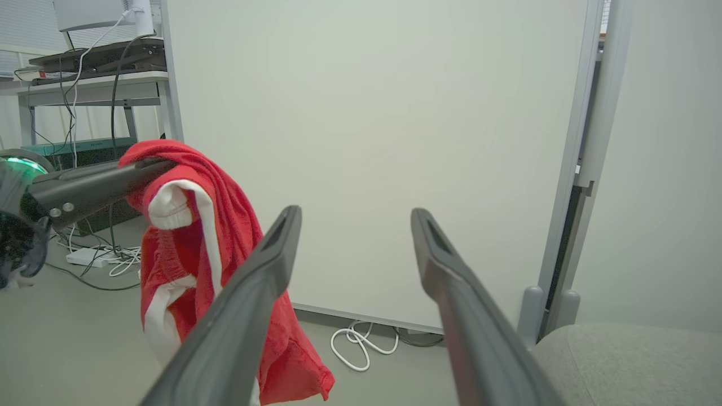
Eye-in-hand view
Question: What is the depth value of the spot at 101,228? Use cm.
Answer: 159.0

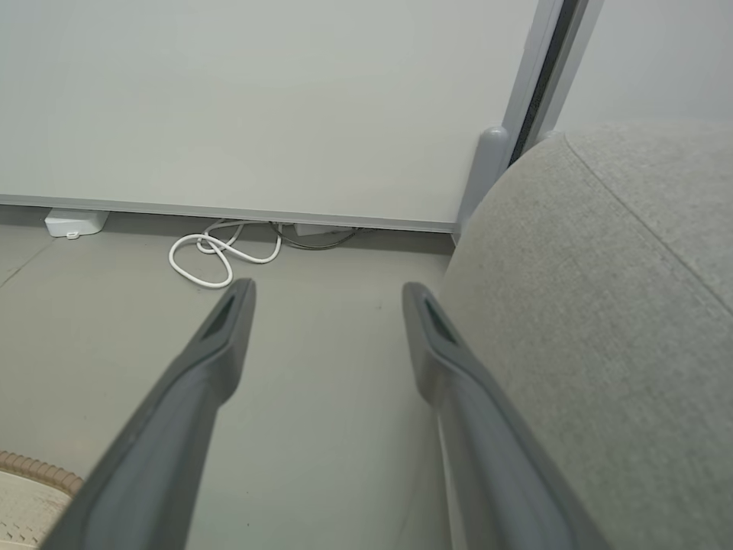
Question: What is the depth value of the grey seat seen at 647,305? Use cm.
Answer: 14.6

